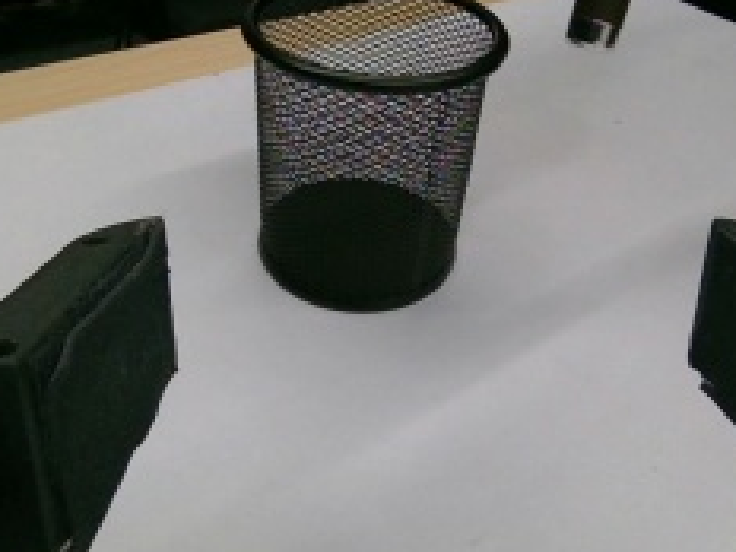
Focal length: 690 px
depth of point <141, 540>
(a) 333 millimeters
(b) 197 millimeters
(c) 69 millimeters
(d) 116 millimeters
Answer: (b) 197 millimeters
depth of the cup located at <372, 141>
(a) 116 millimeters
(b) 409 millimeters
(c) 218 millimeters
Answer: (c) 218 millimeters
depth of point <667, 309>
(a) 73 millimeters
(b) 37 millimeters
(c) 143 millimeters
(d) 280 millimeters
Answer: (d) 280 millimeters
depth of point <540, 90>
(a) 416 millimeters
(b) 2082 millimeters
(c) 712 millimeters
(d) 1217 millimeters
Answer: (a) 416 millimeters
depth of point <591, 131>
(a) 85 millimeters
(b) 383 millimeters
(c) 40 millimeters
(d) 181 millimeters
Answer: (b) 383 millimeters
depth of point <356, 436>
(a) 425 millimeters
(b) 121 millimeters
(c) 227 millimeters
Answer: (c) 227 millimeters
